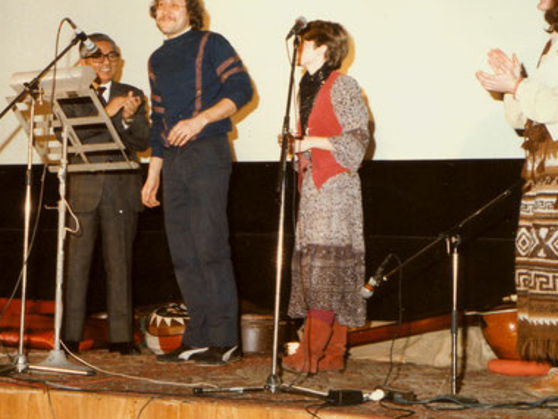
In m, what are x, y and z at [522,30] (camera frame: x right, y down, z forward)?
(1.26, -0.93, 4.58)

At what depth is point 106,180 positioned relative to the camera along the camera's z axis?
4339 millimetres

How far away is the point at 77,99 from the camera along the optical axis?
3.42m

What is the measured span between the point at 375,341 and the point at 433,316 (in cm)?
34

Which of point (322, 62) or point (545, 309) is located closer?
point (545, 309)

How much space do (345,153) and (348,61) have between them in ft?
4.73

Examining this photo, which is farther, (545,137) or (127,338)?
(127,338)

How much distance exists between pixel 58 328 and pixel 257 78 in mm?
2188

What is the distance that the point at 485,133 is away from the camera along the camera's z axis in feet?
15.4

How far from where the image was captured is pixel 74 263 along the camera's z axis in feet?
14.2

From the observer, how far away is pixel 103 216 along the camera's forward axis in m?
4.33

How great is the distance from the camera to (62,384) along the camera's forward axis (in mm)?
3140

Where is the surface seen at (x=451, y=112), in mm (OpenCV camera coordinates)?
(918, -517, 4696)

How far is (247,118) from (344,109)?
4.97 feet

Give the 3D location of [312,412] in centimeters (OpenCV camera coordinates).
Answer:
(10, 63, 272)

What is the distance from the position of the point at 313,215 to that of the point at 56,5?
292 centimetres

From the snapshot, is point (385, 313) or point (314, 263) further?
point (385, 313)

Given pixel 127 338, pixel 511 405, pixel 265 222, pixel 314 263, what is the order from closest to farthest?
pixel 511 405 → pixel 314 263 → pixel 127 338 → pixel 265 222

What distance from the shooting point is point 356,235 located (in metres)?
3.67

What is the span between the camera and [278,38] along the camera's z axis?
503cm

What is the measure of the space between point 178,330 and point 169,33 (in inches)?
59.7

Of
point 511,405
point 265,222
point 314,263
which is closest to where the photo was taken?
point 511,405

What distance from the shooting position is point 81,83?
3230 millimetres
